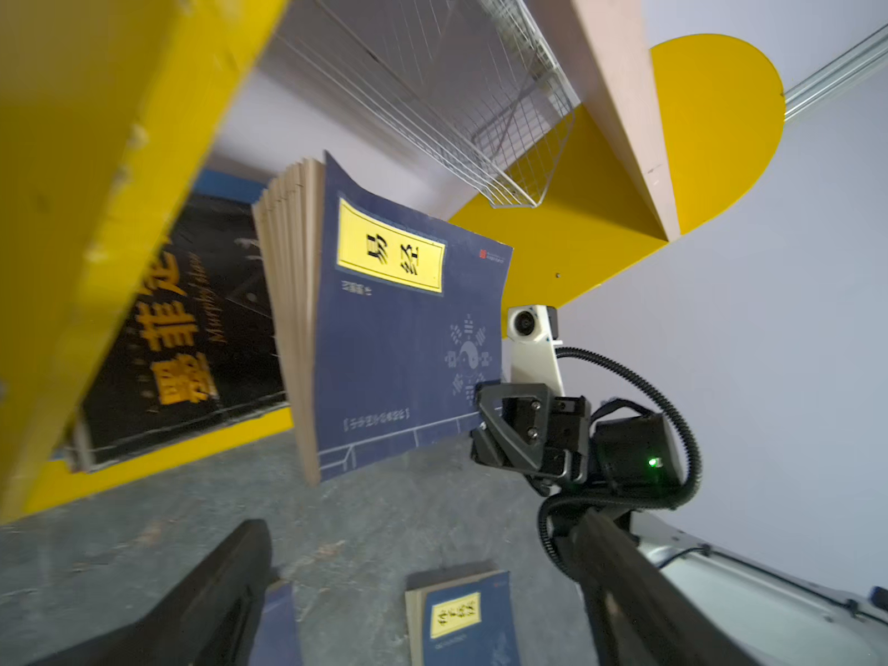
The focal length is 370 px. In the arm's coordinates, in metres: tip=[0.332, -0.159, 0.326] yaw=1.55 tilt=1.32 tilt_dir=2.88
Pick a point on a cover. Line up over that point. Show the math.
Cover: pixel (412, 278)
Spot straight below the gripper: (104, 650)
Offset right in the image: about 0.022 m
Offset up in the image: about 0.136 m
Image right, in the arm's axes = (cos(yaw), sin(yaw)) = (cos(1.55), sin(1.55)) = (0.021, 1.000)
Image up, in the arm's axes = (-sin(yaw), cos(yaw)) = (-1.000, 0.021)
Move = offset right * image right + offset up * image up = 0.022 * (0.021, 1.000) + 0.136 * (-1.000, 0.021) = (-0.136, 0.025) m
Goal = tip + move = (0.332, -0.159) + (-0.136, 0.025) = (0.196, -0.134) m
Distance to move = sqrt((-0.136)^2 + 0.025^2) = 0.138 m
Lined up before moving (within 0.02 m)? 0.138 >= 0.02, so no
